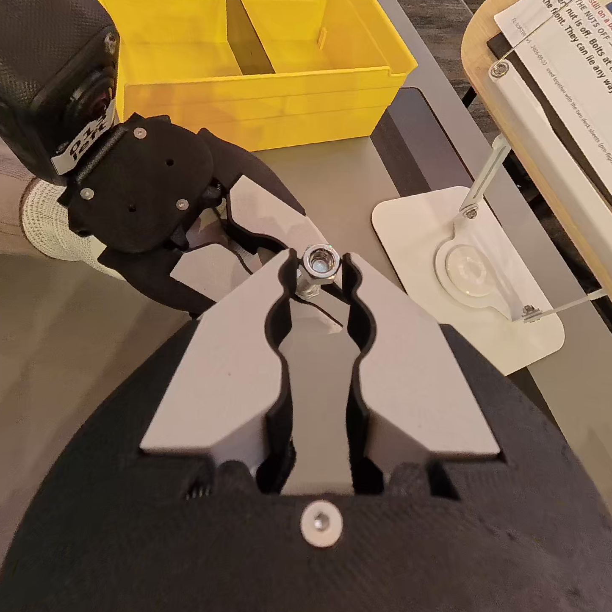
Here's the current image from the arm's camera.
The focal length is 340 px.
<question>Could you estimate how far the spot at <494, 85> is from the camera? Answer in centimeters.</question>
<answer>Approx. 23.1 cm.</answer>
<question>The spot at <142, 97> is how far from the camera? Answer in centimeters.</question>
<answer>Approx. 27.5 cm.</answer>
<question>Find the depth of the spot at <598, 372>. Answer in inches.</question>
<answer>Approx. 14.6 in.</answer>
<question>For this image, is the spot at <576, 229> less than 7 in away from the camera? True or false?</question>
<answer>False.</answer>
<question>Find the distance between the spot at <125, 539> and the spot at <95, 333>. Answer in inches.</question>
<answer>Approx. 11.1 in.</answer>
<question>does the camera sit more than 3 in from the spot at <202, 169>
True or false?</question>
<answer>True.</answer>
